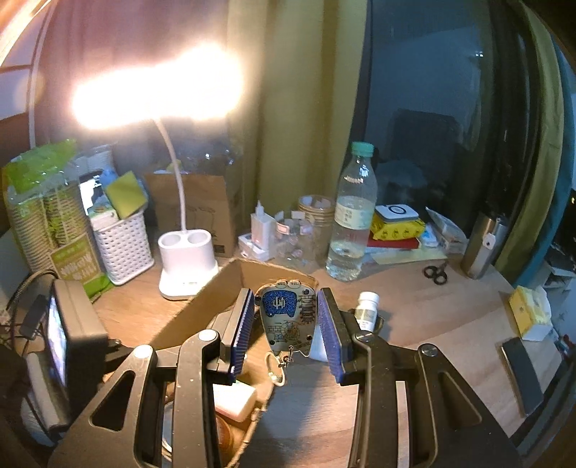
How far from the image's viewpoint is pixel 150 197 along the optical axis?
15.05 inches

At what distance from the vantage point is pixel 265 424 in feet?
0.56

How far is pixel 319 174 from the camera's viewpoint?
472 millimetres

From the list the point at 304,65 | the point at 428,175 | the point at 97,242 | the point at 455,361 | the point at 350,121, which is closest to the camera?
the point at 455,361

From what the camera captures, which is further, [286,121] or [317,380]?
[286,121]

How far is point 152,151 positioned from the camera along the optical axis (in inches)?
15.62

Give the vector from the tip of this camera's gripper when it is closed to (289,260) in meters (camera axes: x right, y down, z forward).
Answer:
(0.008, 0.004, 0.237)

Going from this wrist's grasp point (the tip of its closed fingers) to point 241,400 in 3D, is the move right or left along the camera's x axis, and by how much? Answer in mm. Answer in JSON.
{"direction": "left", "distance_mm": 40}

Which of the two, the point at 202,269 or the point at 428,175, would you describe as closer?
the point at 202,269

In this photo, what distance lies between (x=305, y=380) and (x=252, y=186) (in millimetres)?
399

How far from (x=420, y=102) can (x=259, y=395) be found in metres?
0.78

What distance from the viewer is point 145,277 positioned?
0.34 meters

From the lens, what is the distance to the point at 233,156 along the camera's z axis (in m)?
0.41

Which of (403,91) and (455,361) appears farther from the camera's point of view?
(403,91)

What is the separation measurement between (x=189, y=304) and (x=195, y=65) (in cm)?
40.5

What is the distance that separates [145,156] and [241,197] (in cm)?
24.4

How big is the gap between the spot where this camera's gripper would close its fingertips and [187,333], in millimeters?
170

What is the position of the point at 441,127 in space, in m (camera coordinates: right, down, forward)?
(0.524, -0.361, 0.537)

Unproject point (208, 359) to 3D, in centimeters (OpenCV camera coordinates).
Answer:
(-2.8, 4.6, 7.0)

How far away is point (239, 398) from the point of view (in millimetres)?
161

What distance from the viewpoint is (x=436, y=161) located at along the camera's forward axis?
59.6 cm

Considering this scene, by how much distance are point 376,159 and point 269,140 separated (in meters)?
0.32

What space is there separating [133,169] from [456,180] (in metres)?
1.04

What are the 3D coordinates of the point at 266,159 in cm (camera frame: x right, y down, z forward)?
(-3.8, -16.0, 44.6)

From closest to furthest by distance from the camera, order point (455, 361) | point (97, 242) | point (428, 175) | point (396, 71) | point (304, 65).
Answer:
point (455, 361)
point (97, 242)
point (304, 65)
point (396, 71)
point (428, 175)

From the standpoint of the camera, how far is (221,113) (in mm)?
371

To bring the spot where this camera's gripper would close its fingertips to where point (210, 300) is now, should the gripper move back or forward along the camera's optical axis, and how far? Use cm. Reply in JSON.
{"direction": "forward", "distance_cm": 13.6}
